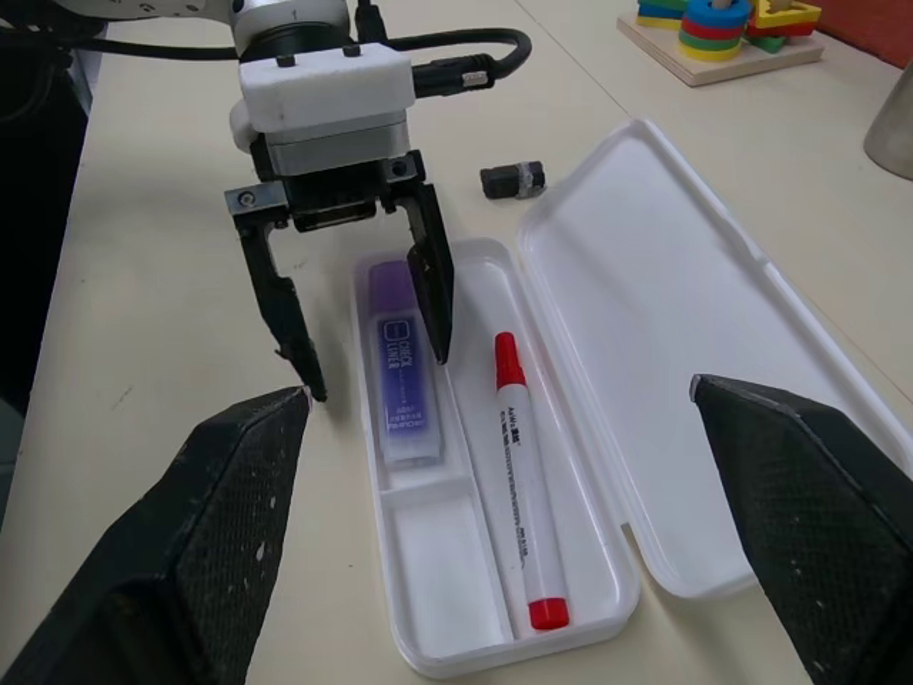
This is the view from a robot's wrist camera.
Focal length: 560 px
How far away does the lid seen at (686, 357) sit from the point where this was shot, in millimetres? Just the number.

218

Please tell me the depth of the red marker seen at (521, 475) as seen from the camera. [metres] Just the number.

0.245

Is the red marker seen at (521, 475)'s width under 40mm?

Yes

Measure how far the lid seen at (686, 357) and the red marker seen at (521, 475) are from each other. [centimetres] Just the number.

8.5

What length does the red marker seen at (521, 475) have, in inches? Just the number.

5.3

